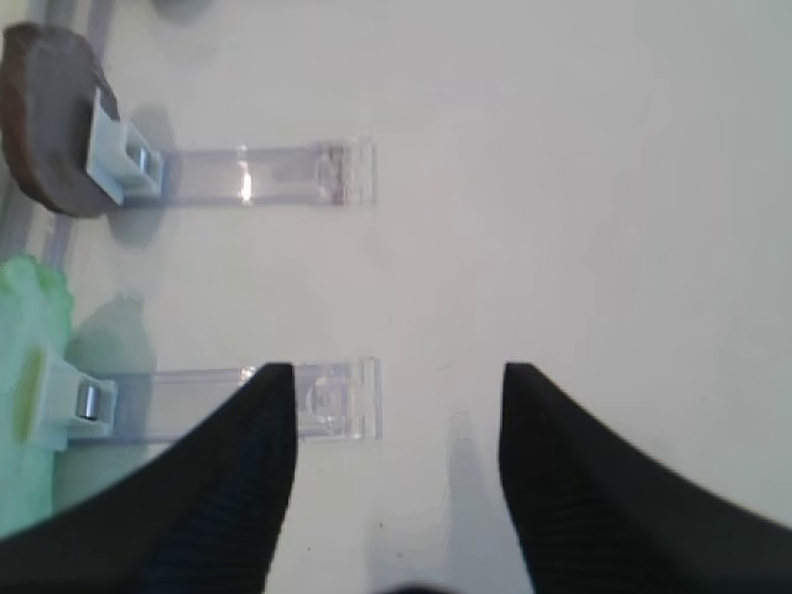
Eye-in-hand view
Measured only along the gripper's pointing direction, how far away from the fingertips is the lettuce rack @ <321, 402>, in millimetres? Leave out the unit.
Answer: 148
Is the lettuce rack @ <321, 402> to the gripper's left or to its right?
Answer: left
